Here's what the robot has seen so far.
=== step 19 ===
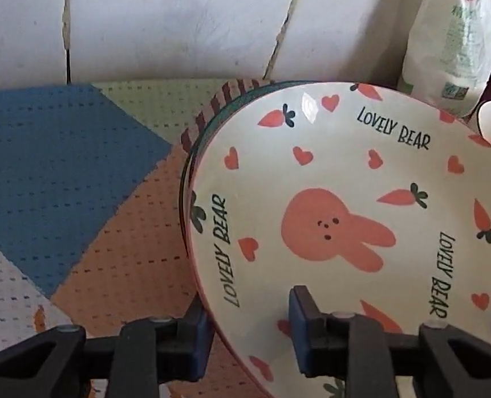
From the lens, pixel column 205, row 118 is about 28.7 centimeters away.
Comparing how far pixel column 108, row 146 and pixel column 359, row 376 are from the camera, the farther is pixel column 108, row 146.
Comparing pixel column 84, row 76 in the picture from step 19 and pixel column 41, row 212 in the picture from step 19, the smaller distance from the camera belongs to pixel column 41, row 212 in the picture from step 19.
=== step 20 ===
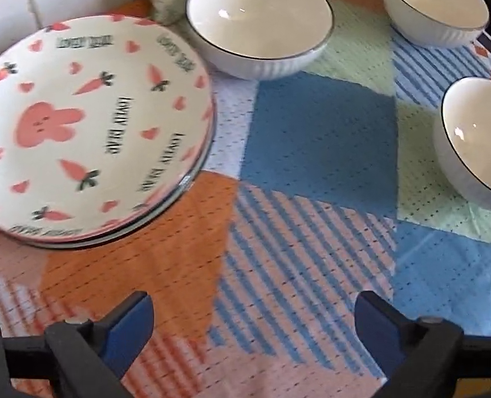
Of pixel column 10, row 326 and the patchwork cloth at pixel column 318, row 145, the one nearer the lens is pixel column 10, row 326.
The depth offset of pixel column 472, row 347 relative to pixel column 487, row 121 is -24.9 centimeters.
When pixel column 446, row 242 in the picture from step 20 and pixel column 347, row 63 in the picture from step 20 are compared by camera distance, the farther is pixel column 347, row 63 in the picture from step 20.
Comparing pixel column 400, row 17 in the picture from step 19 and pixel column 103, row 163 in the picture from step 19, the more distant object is pixel column 400, row 17 in the picture from step 19.
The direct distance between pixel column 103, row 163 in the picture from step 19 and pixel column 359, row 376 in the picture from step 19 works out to 20.8 centimeters.
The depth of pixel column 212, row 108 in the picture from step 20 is 29.1 centimeters.
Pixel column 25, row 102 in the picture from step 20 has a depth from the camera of 31.5 centimeters.
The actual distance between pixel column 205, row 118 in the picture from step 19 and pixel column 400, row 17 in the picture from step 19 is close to 18.2 centimeters.
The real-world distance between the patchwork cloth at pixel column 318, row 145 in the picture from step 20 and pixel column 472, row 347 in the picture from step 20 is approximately 27.4 centimeters.
